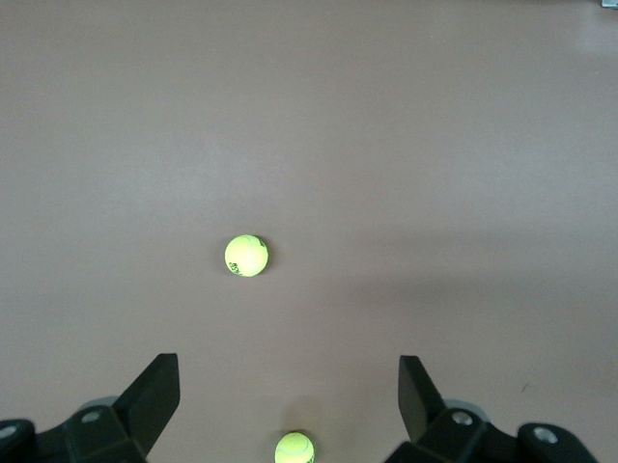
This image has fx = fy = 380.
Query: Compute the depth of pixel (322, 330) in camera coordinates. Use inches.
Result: The camera is 25.8 in from pixel (322, 330).
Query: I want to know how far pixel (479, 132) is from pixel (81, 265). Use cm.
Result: Close to 71.5 cm.
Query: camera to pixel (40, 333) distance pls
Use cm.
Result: About 65.2 cm from the camera.
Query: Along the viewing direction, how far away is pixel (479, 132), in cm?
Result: Approximately 62.3 cm.
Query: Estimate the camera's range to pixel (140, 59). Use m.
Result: That's 0.611 m.
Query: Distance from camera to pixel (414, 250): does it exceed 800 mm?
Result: nope
